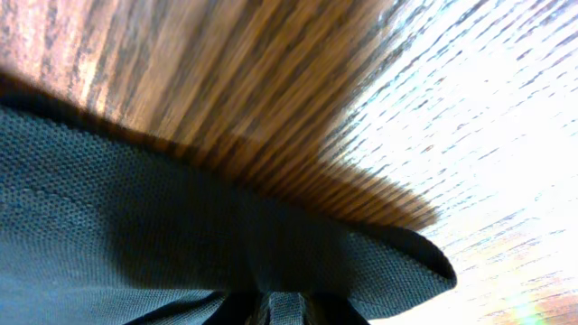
Is the dark fabric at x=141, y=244 on the gripper's right or left side? -> left
by how far is the dark fabric above or below the gripper axis in the wrist cam image
I need it in centimeters. -> 1.8 centimetres up
Report the depth value at the dark fabric. I need it in centimeters. -> 7.9 centimetres
